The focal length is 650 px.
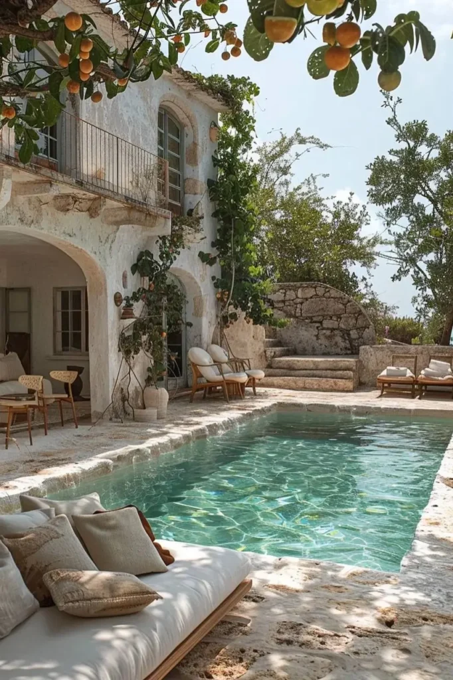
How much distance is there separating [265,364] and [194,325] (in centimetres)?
238

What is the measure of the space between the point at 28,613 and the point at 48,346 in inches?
419

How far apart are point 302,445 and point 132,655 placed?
6.48 meters

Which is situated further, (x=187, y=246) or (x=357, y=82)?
(x=187, y=246)

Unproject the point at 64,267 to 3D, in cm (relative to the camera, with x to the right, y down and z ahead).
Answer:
(-311, -140, 1256)

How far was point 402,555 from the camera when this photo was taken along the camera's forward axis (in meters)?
4.62

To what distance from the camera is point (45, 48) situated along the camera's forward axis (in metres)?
8.69

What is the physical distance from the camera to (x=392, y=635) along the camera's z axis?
289cm

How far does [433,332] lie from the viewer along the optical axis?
15.3m

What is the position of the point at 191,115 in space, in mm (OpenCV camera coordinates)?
(-662, -4254, 12414)

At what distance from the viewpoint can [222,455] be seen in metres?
7.89

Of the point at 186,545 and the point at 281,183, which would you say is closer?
the point at 186,545

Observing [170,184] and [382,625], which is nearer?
[382,625]

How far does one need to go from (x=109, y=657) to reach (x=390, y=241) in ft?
47.6

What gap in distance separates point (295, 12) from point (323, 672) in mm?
2391

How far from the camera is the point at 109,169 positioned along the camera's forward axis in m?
9.62

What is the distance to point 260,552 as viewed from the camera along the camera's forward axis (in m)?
4.73

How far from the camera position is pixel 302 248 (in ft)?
59.4

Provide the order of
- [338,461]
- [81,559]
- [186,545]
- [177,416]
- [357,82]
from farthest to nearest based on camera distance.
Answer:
[177,416] → [338,461] → [186,545] → [81,559] → [357,82]

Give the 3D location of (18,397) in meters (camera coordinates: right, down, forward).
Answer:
(-2.43, 0.67, 7.64)

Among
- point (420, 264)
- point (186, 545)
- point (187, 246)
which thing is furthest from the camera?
point (420, 264)

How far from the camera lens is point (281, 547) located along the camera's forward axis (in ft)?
15.8

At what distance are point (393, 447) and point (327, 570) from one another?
477 centimetres
